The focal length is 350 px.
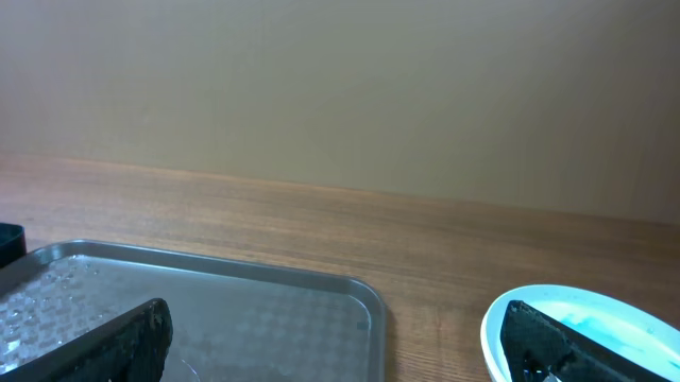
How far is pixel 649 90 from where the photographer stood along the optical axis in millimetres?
507

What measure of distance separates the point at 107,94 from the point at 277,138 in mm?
329

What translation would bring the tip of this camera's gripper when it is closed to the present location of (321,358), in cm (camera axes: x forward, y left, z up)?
(20.5, 1.3, -11.2)

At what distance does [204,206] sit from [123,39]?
325mm

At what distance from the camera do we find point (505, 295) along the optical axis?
348 millimetres

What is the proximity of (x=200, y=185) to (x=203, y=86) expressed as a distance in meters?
0.174

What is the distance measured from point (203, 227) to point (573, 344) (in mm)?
485

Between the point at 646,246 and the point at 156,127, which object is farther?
the point at 156,127

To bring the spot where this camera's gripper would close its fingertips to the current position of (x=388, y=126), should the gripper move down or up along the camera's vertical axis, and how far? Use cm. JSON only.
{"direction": "up", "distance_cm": 14.2}

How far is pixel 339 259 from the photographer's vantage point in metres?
0.439

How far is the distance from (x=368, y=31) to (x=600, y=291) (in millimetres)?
468

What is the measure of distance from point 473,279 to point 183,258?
346 mm

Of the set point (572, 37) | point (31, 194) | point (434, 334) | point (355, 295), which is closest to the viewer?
point (434, 334)

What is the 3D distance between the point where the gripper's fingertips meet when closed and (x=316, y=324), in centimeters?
25.9

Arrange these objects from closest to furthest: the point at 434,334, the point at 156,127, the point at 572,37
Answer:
the point at 434,334 → the point at 572,37 → the point at 156,127

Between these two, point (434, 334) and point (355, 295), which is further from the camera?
point (355, 295)

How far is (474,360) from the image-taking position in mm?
309

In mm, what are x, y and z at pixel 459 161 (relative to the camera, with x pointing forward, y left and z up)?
(594, -211, 48)

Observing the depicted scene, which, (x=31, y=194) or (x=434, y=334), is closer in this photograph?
(x=434, y=334)

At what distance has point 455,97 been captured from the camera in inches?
21.65

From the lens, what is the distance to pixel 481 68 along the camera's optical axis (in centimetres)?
52.6

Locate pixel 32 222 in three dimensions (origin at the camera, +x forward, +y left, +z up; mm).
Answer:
(479, 427, -46)

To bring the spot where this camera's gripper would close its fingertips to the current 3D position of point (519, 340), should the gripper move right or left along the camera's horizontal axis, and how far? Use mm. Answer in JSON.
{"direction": "right", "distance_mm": 46}

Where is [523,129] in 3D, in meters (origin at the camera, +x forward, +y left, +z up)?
(0.556, -0.302, 0.097)

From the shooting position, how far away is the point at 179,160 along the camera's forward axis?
672 mm

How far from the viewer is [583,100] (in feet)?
1.721

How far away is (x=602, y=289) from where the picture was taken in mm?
413
